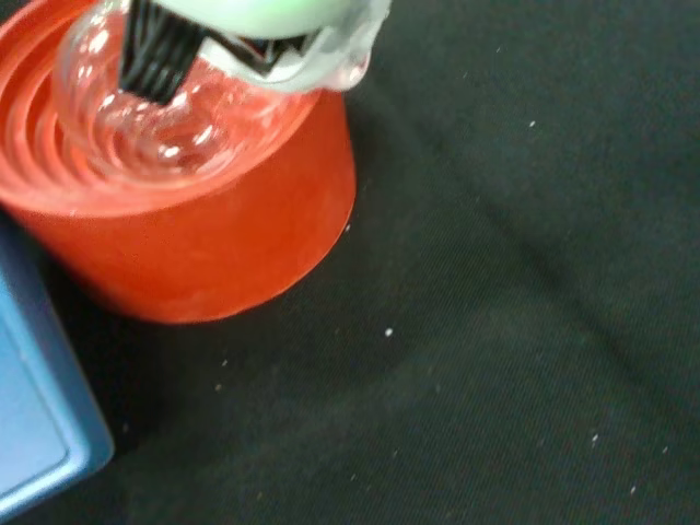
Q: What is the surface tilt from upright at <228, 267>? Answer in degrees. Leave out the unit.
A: 1
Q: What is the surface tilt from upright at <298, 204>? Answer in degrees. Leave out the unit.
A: 1
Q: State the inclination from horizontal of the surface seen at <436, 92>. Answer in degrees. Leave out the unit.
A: 0
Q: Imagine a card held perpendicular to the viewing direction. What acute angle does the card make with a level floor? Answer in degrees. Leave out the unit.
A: 33
